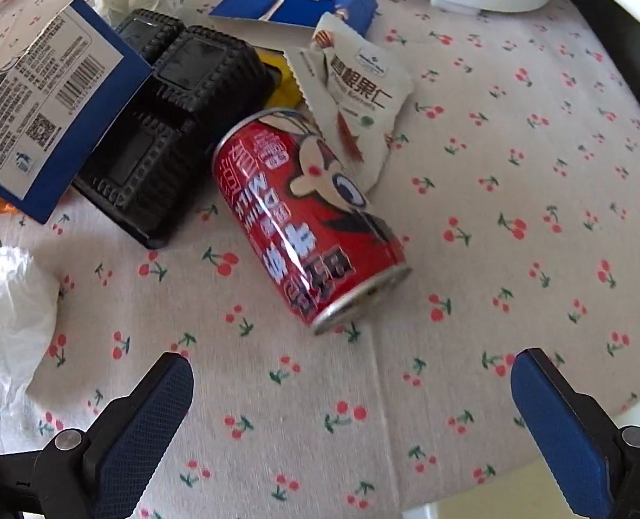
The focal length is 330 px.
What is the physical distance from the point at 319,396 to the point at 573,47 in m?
0.344

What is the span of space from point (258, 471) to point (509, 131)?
0.234 meters

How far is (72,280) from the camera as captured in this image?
179mm

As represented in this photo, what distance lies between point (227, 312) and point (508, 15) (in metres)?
0.319

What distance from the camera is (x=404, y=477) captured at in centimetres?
14.9

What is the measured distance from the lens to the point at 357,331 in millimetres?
170

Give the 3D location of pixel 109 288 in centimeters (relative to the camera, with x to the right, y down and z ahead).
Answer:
(-10.7, 1.6, 17.6)

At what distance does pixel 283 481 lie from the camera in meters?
0.147

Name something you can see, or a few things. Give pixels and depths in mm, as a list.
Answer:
- red can (308,218): 133 mm
- black tray (176,115): 160 mm

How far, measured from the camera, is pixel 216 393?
0.521 feet

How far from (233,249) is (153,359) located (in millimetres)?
65

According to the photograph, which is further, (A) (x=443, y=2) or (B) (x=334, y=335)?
(A) (x=443, y=2)

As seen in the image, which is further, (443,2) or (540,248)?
(443,2)

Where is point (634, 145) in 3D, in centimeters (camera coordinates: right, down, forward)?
(24.4, -8.6, 21.8)

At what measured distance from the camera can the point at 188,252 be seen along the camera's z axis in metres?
0.180

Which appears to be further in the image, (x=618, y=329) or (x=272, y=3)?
(x=272, y=3)

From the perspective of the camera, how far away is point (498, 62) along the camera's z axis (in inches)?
9.21

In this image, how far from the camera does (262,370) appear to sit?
0.163 meters
